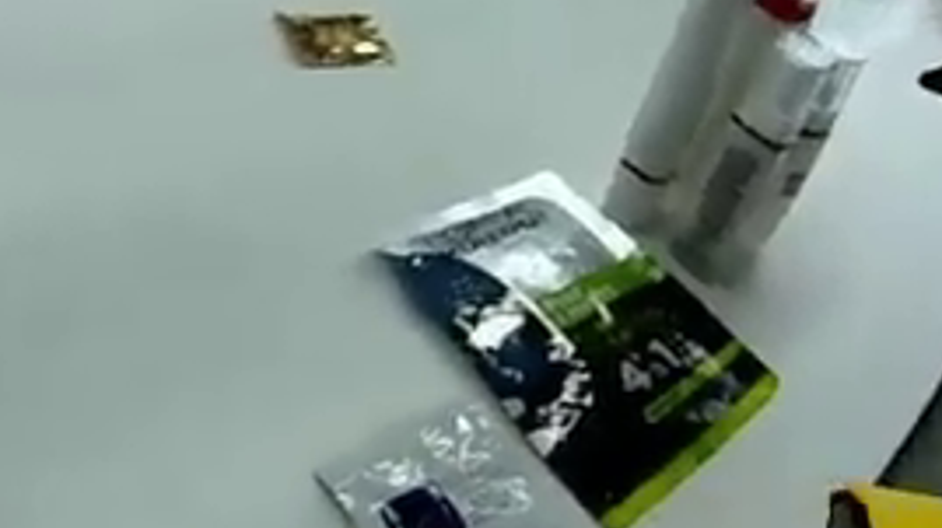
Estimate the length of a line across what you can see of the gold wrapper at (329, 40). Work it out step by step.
True span ≈ 6.5 cm
Endpoints: (285, 40), (386, 40)
Span in the image = 386 - 285 = 101 px
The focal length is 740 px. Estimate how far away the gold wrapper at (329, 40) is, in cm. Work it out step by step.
Distance = focal length × true span / span in the image = 740 × 6.5 / 101 = 47.6 cm
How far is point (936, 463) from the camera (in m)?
0.269
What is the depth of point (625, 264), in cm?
32.8
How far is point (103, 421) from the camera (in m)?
0.228
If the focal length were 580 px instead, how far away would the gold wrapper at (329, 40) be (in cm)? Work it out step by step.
Distance = focal length × true span / span in the image = 580 × 6.5 / 101 = 37.3 cm
